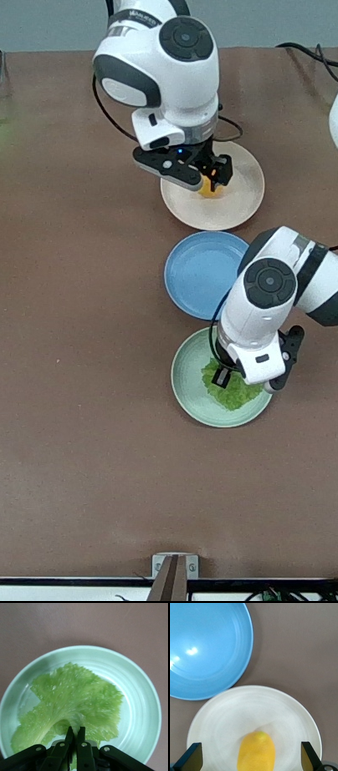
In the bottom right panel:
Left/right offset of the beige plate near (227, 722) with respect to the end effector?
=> left by 1.9 inches
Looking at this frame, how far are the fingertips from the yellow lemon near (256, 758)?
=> about 3.4 inches
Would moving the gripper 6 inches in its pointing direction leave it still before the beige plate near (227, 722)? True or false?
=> false
